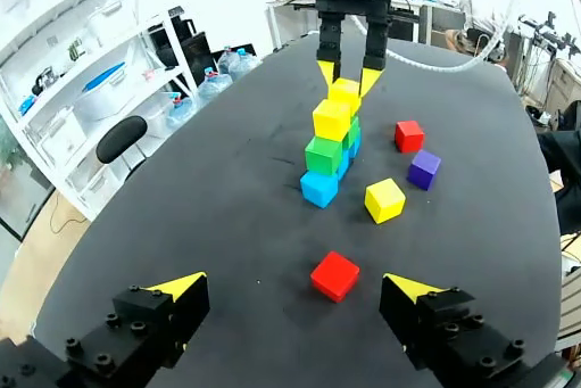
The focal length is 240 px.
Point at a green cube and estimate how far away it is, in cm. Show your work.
Position in the image: (323, 155)
Endpoints: (318, 173), (326, 140)
Span in pixels = √((326 − 318)² + (173 − 140)²) = 34 px
Physical span ≈ 3.6 cm
Depth = focal length × physical span ÷ span in pixels = 240 × 3.6 ÷ 34 = 25.4 cm
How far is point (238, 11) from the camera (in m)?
2.026
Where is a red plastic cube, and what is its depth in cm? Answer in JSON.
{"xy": [335, 274], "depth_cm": 18.7}
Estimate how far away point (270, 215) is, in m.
0.272
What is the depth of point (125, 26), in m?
1.070
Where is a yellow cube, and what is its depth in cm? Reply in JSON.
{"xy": [384, 196], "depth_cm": 22.7}
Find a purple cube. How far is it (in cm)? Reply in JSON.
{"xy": [424, 166], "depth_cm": 24.1}
